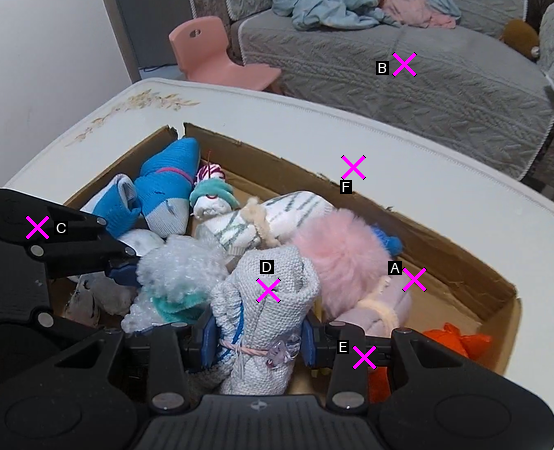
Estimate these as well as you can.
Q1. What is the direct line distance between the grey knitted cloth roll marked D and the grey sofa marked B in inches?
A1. 32.8 in

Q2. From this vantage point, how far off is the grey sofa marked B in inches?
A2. 27.2 in

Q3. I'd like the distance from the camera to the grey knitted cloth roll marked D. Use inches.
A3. 4.3 in

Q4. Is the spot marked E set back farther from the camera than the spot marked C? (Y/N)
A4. N

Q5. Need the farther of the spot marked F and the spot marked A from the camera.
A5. The spot marked F

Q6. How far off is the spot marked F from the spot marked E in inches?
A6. 8.3 in

